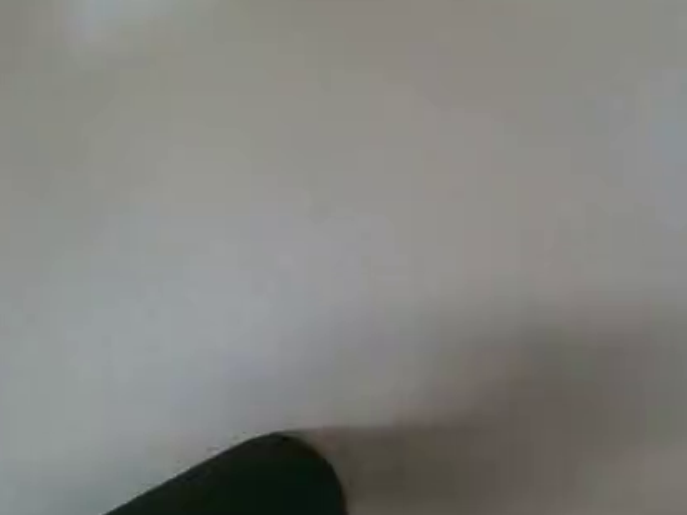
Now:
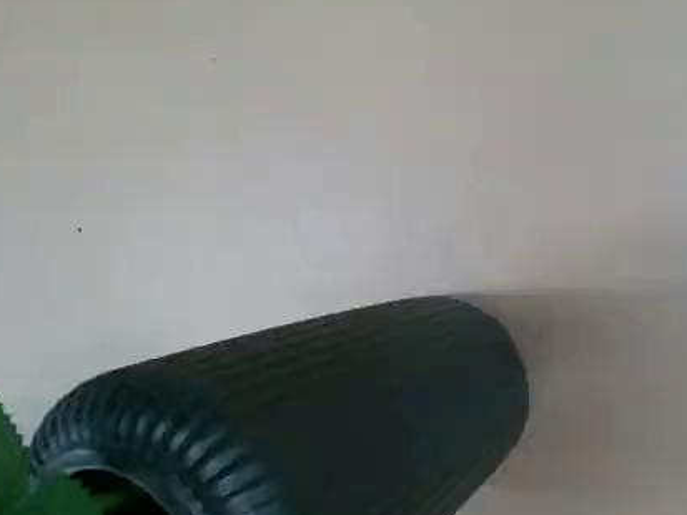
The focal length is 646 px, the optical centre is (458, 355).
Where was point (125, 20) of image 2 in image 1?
[13, 228]
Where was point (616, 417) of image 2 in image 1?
[409, 514]
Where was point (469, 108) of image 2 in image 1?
[276, 294]
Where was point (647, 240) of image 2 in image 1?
[412, 385]
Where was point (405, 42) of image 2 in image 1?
[224, 246]
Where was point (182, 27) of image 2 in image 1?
[57, 234]
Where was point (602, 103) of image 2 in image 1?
[368, 289]
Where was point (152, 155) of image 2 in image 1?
[45, 330]
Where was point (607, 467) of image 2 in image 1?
out of view
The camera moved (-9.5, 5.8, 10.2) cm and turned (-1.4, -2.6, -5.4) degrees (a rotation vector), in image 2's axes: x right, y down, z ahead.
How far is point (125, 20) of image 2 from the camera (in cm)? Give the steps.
In image 1: (13, 228)
Lens distortion: small
Corrected for the turn = (13, 228) rotated by (1.4, 2.6, 5.4) degrees = (67, 176)
Shift in y = 176 − 20 = 156 px
Pixels from centre = 176 − 355 = -179 px
Depth = (focal length × move down − pixels from centre × move ahead) ÷ shift = (646 × 5.8 − (-179) × 10.2) ÷ 156 = (3746.8 − (-1825.8)) ÷ 156 = 5572.6 ÷ 156 = 35.7 cm
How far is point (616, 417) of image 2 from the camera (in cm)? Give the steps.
In image 1: (409, 514)
Lens distortion: small
Corrected for the turn = (409, 514) rotated by (1.4, 2.6, 5.4) degrees = (425, 493)
Shift in x = 425 − 616 = -191 px
Pixels from centre = 425 − 458 = -33 px
Depth = (focal length × move right − pixels from centre × move ahead) ÷ shift = (646 × (-9.5) − (-33) × 10.2) ÷ (-191) = (-6137 − (-336.6)) ÷ (-191) = -5800.4 ÷ (-191) = 30.4 cm
